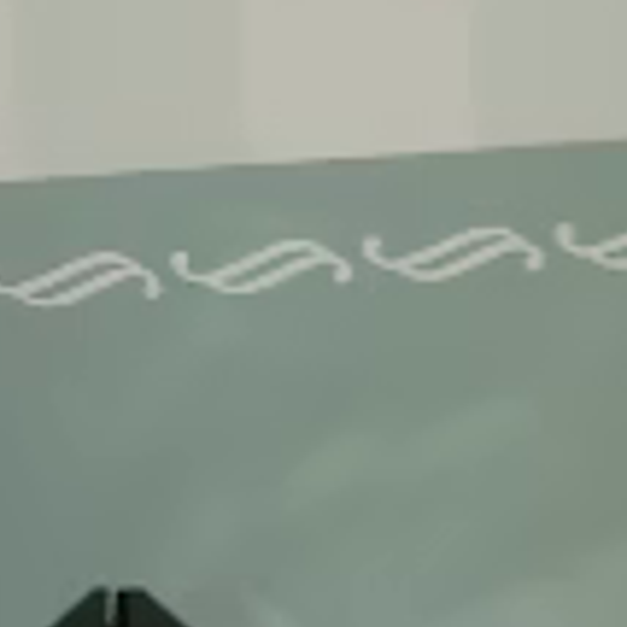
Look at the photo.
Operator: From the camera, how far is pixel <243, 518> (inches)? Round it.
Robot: Roughly 11 inches.
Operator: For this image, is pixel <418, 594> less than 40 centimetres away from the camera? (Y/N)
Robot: Y
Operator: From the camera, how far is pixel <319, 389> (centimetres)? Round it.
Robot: I'd say 27 centimetres.
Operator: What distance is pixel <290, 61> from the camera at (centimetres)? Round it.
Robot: That's 26 centimetres.
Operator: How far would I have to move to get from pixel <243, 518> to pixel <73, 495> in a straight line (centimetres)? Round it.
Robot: The distance is about 4 centimetres.
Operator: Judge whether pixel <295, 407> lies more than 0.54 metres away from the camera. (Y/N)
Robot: N
